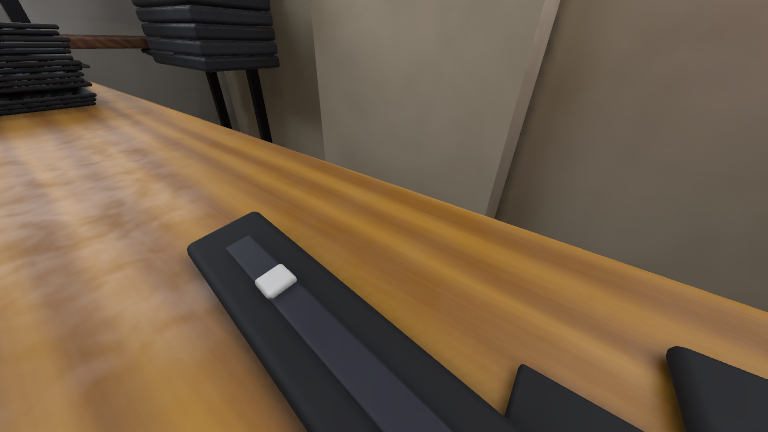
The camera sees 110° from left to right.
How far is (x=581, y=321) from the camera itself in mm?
157

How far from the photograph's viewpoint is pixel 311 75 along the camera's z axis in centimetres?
165.6

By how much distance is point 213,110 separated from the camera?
2201mm

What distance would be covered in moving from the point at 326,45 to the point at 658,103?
1.228 m

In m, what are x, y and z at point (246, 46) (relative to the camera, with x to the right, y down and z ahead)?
(-0.571, -0.704, 1.126)

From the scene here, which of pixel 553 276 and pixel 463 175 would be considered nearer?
pixel 553 276

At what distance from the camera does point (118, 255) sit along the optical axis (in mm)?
193

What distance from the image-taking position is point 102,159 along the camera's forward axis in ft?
1.089

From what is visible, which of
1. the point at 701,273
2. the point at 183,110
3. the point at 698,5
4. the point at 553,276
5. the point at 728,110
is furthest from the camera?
the point at 183,110

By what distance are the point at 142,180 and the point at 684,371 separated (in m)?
0.442

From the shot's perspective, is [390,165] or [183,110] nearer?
[390,165]

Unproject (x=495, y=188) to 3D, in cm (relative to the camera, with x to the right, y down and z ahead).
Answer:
(44.4, -11.0, 108.1)

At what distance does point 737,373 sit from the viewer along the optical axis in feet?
0.403

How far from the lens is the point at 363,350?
0.393 ft

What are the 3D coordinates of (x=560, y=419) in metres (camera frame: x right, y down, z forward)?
(0.072, 0.083, 0.111)

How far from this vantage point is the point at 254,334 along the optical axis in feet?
0.436

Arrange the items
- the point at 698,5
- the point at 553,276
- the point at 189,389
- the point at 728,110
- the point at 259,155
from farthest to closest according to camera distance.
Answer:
the point at 728,110 → the point at 698,5 → the point at 259,155 → the point at 553,276 → the point at 189,389

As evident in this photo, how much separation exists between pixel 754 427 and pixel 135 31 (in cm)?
263.3

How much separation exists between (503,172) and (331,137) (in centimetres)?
84.8

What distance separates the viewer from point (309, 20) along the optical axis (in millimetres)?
1491

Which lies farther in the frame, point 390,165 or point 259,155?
point 390,165

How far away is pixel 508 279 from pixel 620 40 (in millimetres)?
1112

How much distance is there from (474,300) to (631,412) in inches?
3.13
